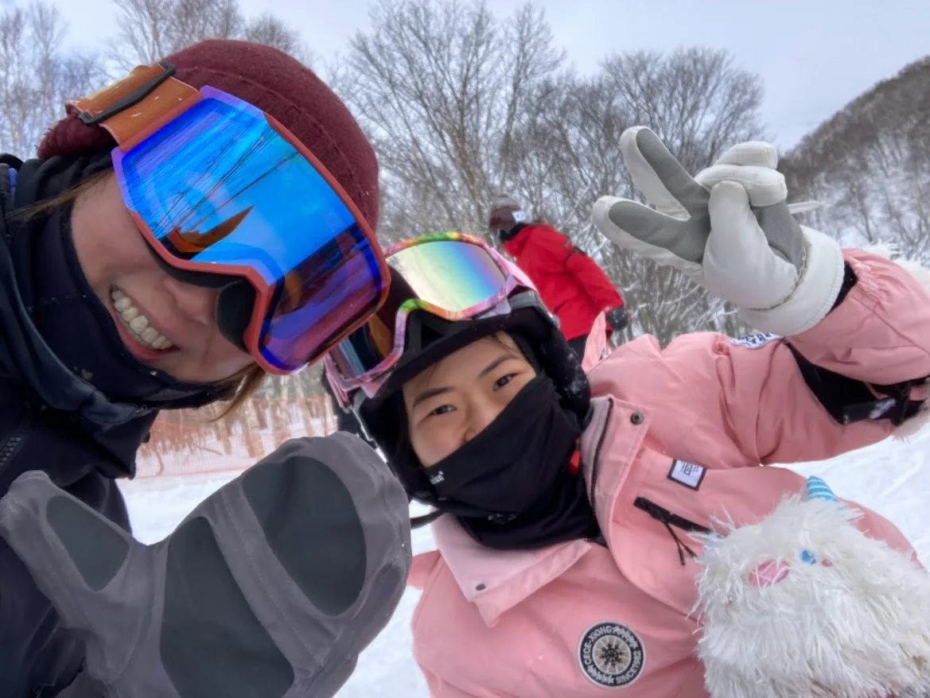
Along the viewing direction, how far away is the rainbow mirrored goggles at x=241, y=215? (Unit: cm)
52.3

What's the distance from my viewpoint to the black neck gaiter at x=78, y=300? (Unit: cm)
49.6

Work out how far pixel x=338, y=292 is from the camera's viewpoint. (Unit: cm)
58.5

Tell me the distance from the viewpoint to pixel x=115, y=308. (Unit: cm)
51.2

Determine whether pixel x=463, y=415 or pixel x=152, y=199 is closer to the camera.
pixel x=152, y=199

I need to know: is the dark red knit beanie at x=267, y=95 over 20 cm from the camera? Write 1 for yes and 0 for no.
1

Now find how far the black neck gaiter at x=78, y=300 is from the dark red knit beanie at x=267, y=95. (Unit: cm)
18.6

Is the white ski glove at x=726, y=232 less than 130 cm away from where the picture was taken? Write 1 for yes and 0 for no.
1

